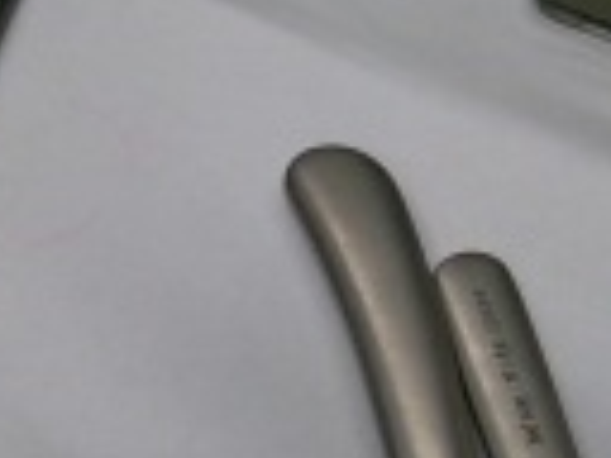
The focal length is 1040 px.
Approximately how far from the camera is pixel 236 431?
152 mm

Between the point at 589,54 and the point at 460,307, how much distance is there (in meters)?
0.070

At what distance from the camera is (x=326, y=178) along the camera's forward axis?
18.1cm

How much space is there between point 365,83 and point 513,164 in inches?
1.36

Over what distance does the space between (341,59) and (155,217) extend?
2.10 inches

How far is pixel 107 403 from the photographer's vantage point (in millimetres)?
156

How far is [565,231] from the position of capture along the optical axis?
177 millimetres

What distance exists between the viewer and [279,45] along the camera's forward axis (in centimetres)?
21.5

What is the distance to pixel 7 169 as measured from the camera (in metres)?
0.193

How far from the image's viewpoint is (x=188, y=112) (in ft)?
0.662

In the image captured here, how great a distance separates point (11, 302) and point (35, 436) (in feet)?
0.091

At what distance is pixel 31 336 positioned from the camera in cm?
16.5

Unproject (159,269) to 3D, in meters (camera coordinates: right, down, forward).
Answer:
(-0.025, 0.007, 0.174)

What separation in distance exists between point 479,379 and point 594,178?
0.049m

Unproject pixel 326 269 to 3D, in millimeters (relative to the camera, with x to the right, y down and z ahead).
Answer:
(3, 7, 172)

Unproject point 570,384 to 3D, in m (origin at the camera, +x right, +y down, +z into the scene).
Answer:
(0.038, 0.023, 0.156)

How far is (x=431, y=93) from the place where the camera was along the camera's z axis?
20.2 centimetres
